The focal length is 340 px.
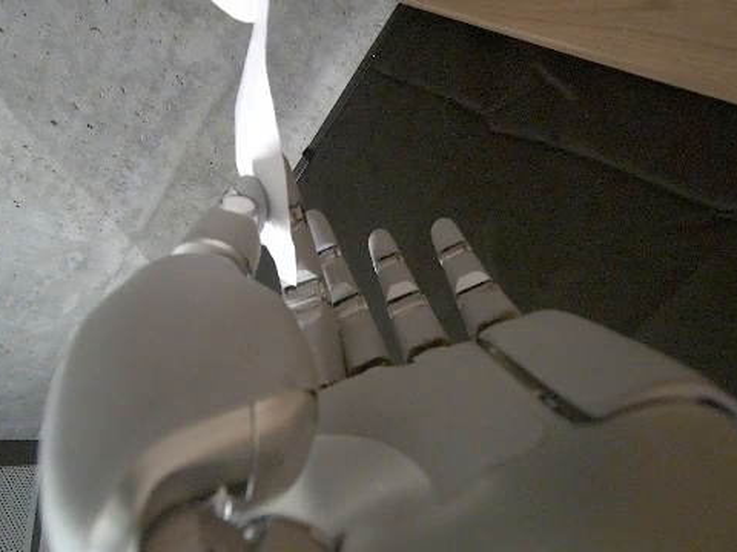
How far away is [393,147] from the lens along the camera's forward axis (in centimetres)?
63.3

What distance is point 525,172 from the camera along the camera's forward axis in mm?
464

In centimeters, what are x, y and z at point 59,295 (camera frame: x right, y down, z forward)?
(-76.8, 4.3, 75.5)

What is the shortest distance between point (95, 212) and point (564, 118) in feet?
2.89

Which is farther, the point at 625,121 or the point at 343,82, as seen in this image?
the point at 343,82

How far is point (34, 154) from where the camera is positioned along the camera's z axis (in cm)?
58.6

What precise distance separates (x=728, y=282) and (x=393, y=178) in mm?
415

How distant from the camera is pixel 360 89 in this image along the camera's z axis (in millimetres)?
753

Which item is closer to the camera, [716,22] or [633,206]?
[716,22]

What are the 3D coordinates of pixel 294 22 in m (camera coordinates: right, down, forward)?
(-0.157, -0.478, 0.698)

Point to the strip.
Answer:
(257,114)

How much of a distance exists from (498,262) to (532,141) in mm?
154

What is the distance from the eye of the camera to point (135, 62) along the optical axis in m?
0.59

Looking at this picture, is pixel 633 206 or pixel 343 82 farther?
pixel 343 82

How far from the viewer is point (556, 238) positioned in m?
0.42

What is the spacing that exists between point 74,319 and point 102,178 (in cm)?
38.9

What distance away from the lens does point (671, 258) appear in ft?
1.15

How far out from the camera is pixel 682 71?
0.37m
